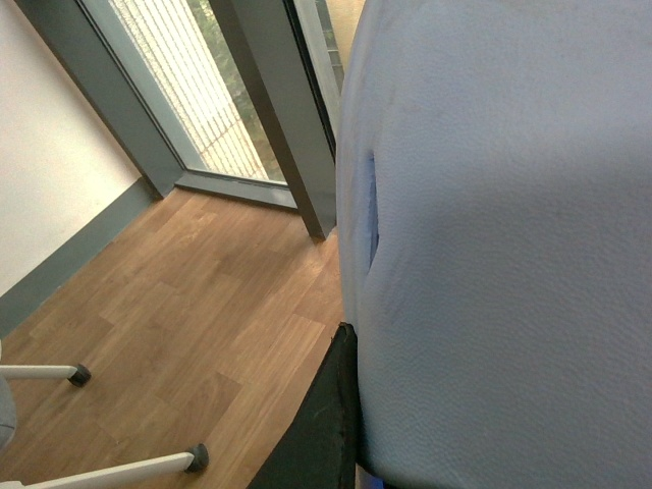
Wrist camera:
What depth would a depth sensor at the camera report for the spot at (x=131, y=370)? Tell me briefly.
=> About 99.2cm.
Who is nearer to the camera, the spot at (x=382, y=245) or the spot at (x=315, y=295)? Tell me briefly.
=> Looks like the spot at (x=382, y=245).
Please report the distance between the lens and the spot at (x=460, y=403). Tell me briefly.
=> Looks like 6.1cm.
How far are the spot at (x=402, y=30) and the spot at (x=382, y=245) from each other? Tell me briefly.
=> Somewhere around 3.9cm.
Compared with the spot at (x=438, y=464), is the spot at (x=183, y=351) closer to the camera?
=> No.
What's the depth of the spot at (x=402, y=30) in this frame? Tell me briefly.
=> 7.3cm or so.
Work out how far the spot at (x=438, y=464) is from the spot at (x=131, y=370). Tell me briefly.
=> About 108.5cm.
